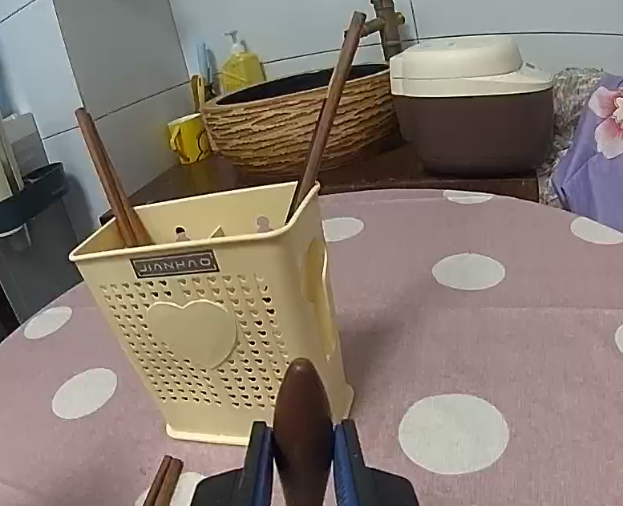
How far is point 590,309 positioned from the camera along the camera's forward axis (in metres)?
0.366

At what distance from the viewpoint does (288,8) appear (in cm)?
108.5

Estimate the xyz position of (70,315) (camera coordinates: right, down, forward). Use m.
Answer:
(-0.302, 0.072, 0.562)

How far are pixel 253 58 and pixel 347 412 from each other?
1.012m

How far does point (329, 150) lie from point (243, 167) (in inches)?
6.71

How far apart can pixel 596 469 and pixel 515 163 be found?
496 millimetres

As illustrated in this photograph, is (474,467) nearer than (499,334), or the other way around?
(474,467)

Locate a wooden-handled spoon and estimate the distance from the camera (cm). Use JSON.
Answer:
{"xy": [303, 435], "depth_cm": 11.9}

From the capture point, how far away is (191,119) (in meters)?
1.118

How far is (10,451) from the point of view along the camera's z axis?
0.350m

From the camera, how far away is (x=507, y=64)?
59.4 centimetres

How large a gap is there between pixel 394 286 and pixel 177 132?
825mm

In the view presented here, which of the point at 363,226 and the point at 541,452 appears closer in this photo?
the point at 541,452

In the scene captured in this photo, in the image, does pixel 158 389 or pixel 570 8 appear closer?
pixel 158 389

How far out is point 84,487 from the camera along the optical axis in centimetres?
30.3

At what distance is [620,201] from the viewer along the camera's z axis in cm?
56.6

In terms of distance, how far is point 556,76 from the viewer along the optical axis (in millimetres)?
897

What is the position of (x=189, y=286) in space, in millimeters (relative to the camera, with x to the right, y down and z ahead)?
(-65, 17, 258)
